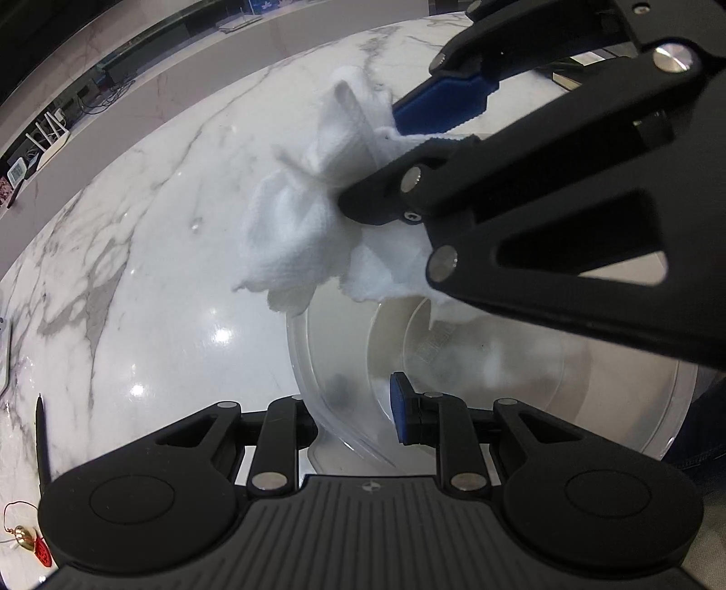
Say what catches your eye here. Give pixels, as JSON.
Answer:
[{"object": "clear plastic bowl", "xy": [477, 363]}]

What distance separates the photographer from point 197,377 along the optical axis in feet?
0.543

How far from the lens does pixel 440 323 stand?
162 mm

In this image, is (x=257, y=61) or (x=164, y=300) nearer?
(x=164, y=300)

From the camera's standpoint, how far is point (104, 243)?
0.750 ft

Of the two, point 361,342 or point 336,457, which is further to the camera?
point 361,342

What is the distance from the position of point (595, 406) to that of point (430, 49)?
0.410 m

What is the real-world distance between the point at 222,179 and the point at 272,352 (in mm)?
159

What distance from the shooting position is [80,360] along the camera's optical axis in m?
0.177

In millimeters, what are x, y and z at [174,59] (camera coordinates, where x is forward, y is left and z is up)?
(818, 695, 872)

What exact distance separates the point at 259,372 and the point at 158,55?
1.456 metres

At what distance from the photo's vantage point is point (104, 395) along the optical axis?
0.162 metres

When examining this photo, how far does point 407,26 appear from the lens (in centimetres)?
37.9

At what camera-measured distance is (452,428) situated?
0.081 m

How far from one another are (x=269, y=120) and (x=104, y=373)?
25.7 cm

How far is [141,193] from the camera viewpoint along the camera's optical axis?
253 mm

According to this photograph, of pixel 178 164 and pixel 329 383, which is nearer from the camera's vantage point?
pixel 329 383

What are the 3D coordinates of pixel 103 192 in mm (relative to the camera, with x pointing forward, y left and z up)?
(270, 290, 123)
